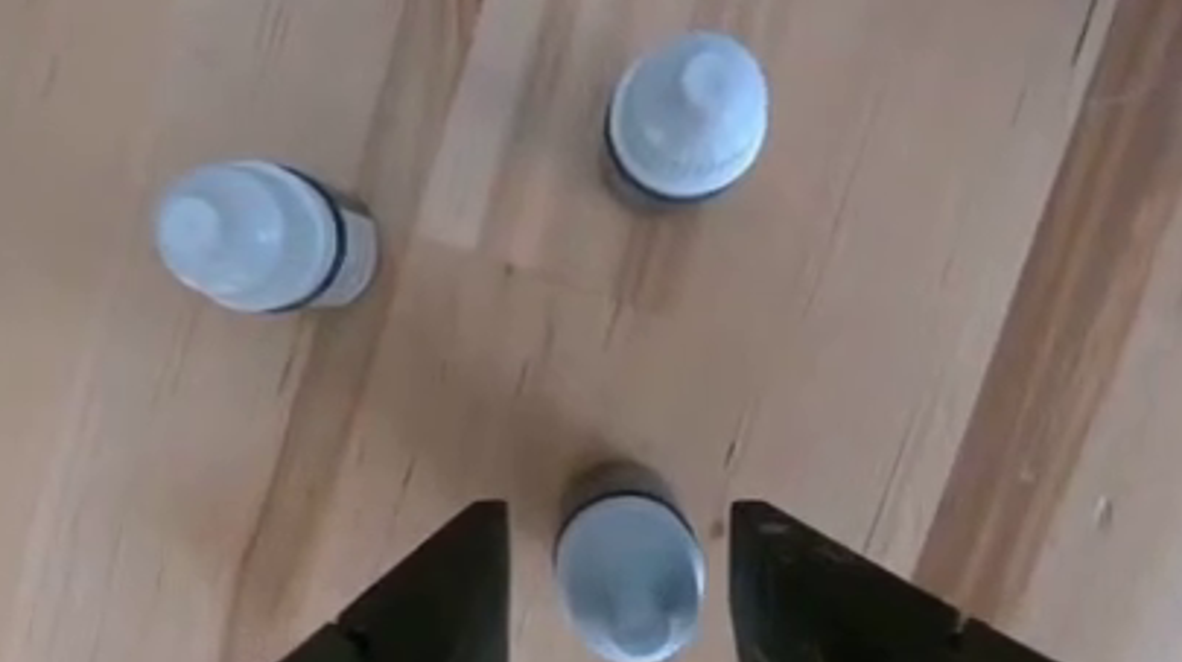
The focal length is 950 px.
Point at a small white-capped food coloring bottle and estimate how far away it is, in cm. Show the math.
Position in the image: (628, 575)
Opposite edges: (555, 564), (704, 564)
Span in the image = 704 - 555 = 149 px
Actual span ~ 1.8 cm
Distance from the camera = focal length * actual span / span in the image = 950 * 1.8 / 149 = 11.5 cm
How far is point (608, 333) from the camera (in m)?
0.141
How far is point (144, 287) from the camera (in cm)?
14.2
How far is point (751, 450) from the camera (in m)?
0.142
